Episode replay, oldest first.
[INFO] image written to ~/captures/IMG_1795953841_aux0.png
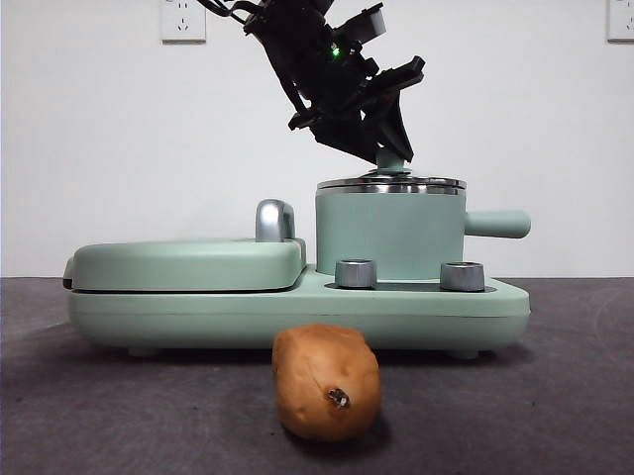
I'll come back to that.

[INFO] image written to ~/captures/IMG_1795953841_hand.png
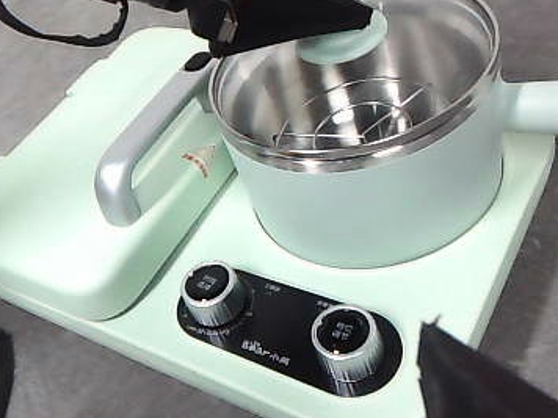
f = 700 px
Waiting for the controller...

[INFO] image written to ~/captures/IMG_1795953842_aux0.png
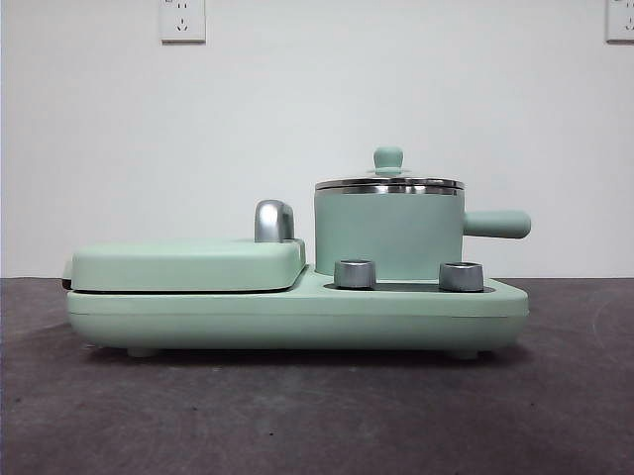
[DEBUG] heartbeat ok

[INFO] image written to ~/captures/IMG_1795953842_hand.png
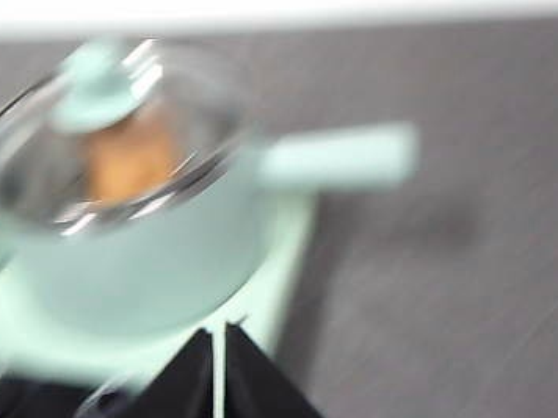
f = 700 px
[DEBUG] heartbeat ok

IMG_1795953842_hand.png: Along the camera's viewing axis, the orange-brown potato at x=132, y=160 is 37.2 cm out.
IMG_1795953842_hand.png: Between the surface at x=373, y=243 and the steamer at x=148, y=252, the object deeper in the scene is the surface at x=373, y=243.
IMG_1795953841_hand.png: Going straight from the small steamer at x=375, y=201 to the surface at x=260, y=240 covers 9.9 cm.
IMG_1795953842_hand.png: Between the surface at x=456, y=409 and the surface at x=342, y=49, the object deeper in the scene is the surface at x=342, y=49.
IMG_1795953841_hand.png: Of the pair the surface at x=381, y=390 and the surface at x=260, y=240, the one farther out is the surface at x=260, y=240.
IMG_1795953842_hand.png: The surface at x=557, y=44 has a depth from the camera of 65.7 cm.
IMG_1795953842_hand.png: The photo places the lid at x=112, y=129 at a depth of 37.3 cm.
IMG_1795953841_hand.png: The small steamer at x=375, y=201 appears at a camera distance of 36.2 cm.
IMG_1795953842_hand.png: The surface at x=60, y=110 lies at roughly 37.3 cm from the camera.
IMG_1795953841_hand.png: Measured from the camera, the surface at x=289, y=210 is 38.7 cm away.
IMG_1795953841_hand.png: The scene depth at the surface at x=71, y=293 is 41.1 cm.
